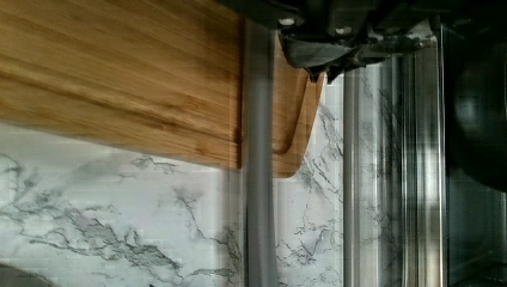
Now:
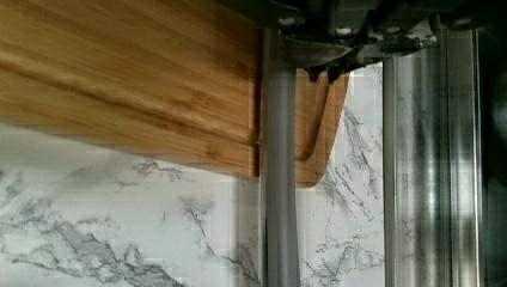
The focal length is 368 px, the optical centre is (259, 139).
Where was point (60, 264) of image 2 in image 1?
[70, 245]
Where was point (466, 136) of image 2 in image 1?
[432, 128]
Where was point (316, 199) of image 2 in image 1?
[295, 187]
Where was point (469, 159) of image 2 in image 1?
[434, 150]
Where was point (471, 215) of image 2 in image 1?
[436, 201]
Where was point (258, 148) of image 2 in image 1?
[241, 144]
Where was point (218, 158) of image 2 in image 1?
[206, 153]
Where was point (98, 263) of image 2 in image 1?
[102, 244]
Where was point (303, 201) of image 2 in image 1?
[283, 190]
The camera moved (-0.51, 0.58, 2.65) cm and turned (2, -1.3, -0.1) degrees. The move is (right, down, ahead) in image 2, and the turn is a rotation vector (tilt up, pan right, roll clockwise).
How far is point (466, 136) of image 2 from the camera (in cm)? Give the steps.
Same point in image 1: (432, 128)
Lens distortion: small
Without the rotation = (432, 128) rotated by (-2, 1.3, 0.1) degrees = (442, 141)
Shift in x = 442 - 466 = -24 px
Pixels from centre = 442 - 259 = 183 px
Depth = (focal length * move right - pixels from centre * move ahead) / shift = (368 * (-0.51) - 183 * 2.65) / (-24) = (-187.68 - 484.95) / (-24) = -672.63 / (-24) = 28.0 cm
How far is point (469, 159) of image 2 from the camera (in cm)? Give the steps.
Same point in image 1: (434, 150)
Lens distortion: small
Without the rotation = (434, 150) rotated by (-2, 1.3, 0.1) degrees = (445, 163)
Shift in x = 445 - 469 = -24 px
Pixels from centre = 445 - 259 = 186 px
Depth = (focal length * move right - pixels from centre * move ahead) / shift = (368 * (-0.51) - 186 * 2.65) / (-24) = (-187.68 - 492.9) / (-24) = -680.58 / (-24) = 28.4 cm
